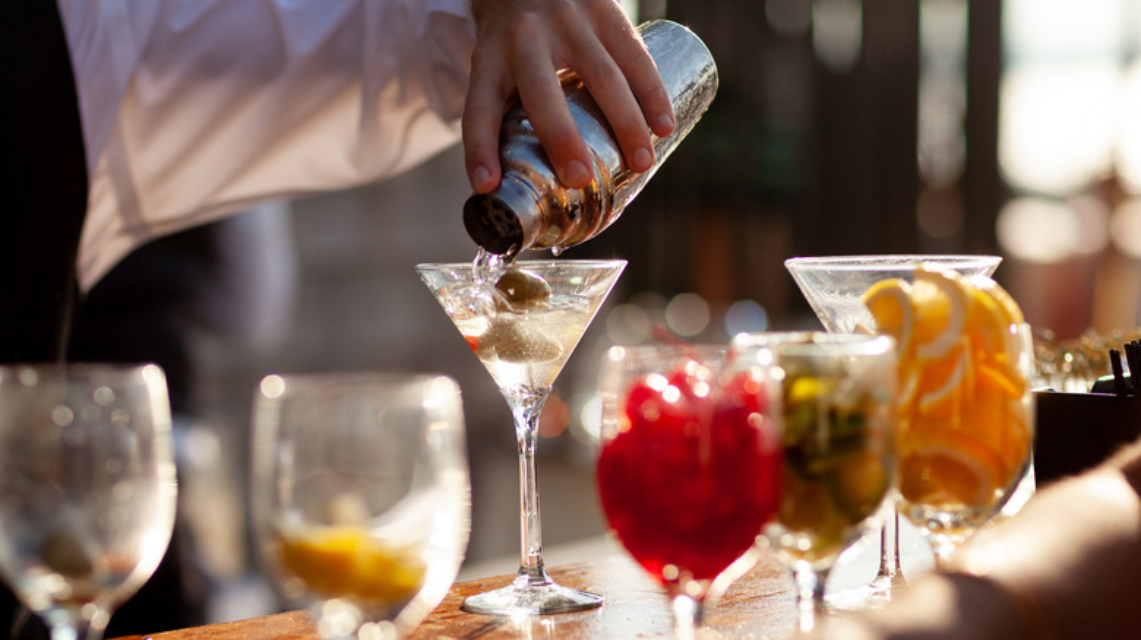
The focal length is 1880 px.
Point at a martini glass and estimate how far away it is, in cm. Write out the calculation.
Position in the image: (524, 374)
Endpoints: (521, 260), (533, 614)
Span in the image = √((533 - 521)² + (614 - 260)²) = 354 px
True span ≈ 18.1 cm
Depth = focal length · true span / span in the image = 1880 · 18.1 / 354 = 96.1 cm
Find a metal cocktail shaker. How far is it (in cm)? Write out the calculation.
Position in the image: (613, 181)
Endpoints: (481, 246), (707, 50)
Span in the image = √((707 - 481)² + (246 - 50)²) = 299 px
True span ≈ 14.9 cm
Depth = focal length · true span / span in the image = 1880 · 14.9 / 299 = 93.7 cm
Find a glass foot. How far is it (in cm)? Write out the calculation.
Position in the image: (531, 599)
Endpoints: (460, 607), (601, 596)
Span in the image = √((601 - 460)² + (607 - 596)²) = 141 px
True span ≈ 6.9 cm
Depth = focal length · true span / span in the image = 1880 · 6.9 / 141 = 92.0 cm
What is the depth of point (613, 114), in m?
0.940
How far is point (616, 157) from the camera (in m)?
0.964
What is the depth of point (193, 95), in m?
1.240
